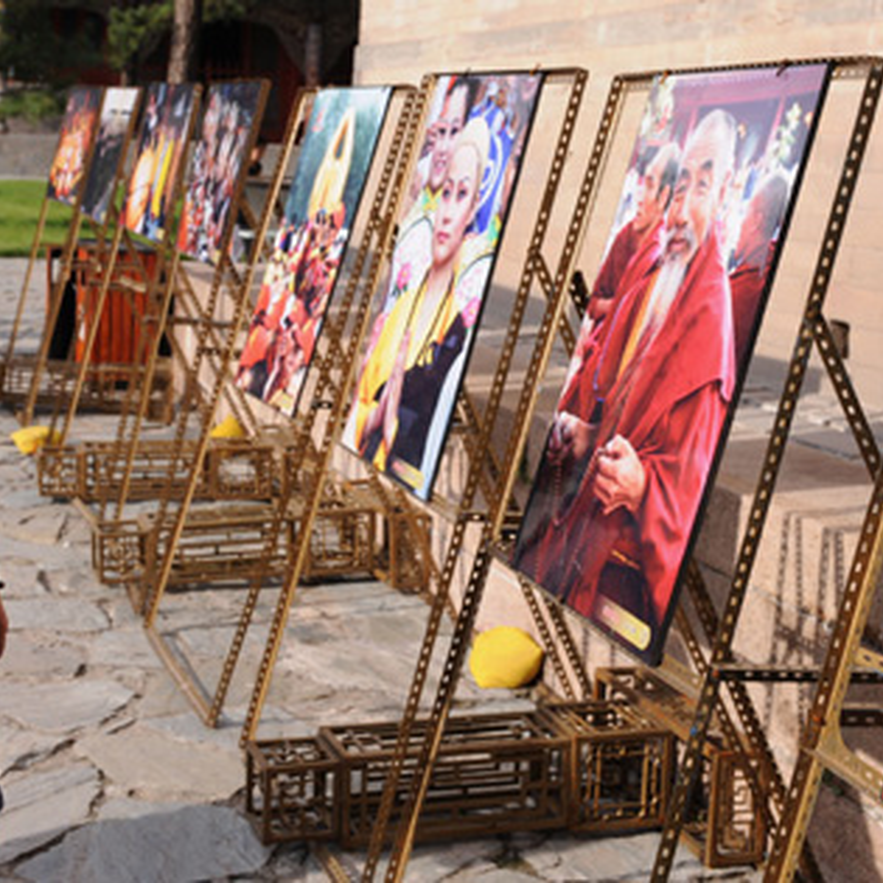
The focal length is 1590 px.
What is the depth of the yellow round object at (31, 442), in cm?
915.6
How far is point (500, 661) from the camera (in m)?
5.535
